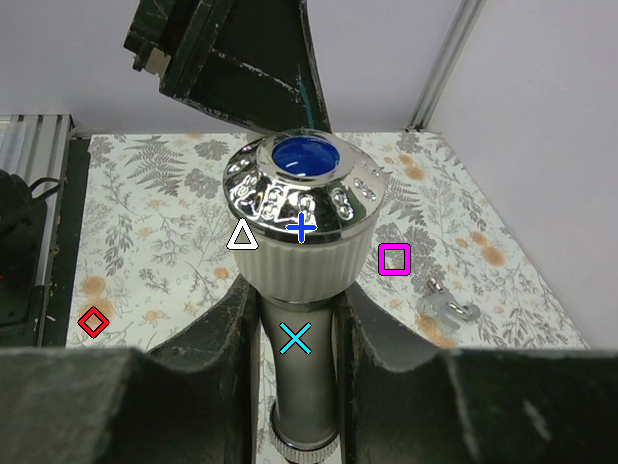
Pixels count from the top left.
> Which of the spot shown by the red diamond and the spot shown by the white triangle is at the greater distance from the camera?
The spot shown by the red diamond
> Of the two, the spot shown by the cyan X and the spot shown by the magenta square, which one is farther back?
The spot shown by the magenta square
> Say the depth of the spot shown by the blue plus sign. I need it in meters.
0.085 m
